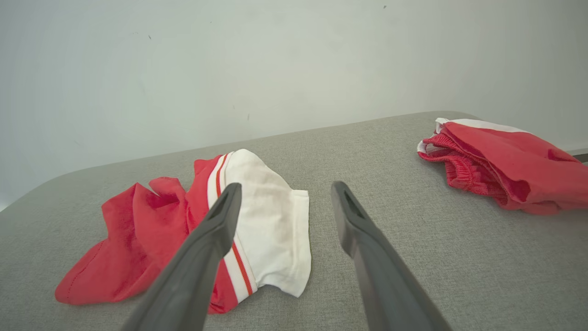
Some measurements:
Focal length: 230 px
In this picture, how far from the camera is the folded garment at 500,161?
Relative to the camera, the folded garment at 500,161 sits at a depth of 21.5 cm.

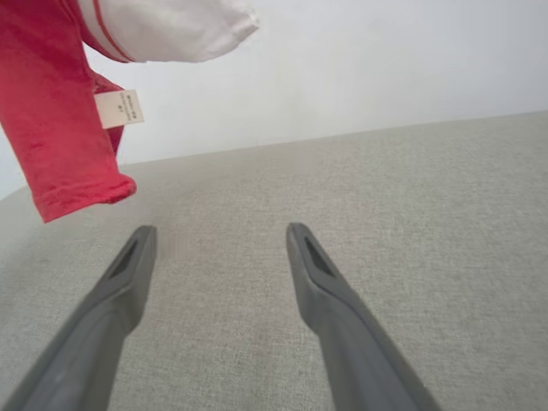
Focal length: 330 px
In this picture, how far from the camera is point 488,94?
Relative to the camera, point 488,94 sits at a depth of 55.0 cm.

